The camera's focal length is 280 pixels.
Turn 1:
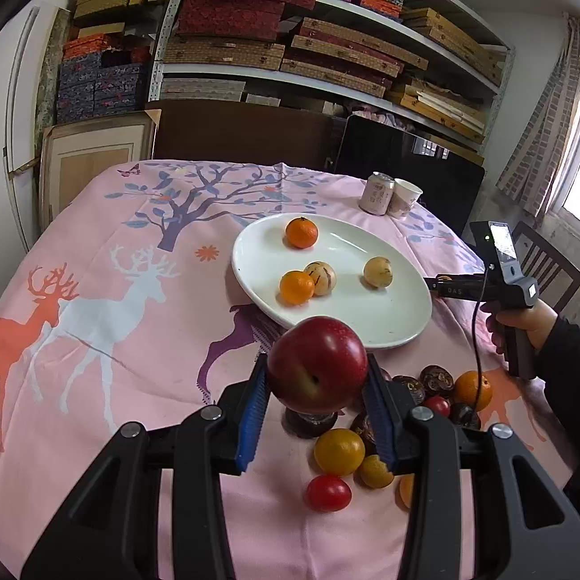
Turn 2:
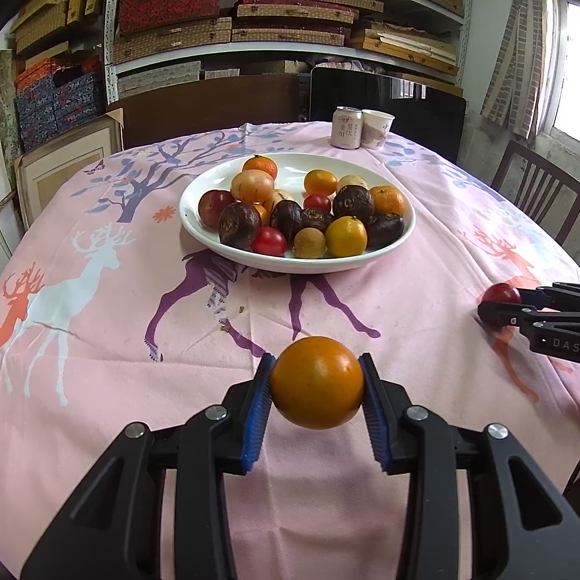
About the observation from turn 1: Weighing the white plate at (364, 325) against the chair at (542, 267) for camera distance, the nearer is the white plate.
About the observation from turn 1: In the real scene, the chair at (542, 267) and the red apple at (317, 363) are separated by 108 cm, point to point.
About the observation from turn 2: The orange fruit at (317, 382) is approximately 4 cm in width.
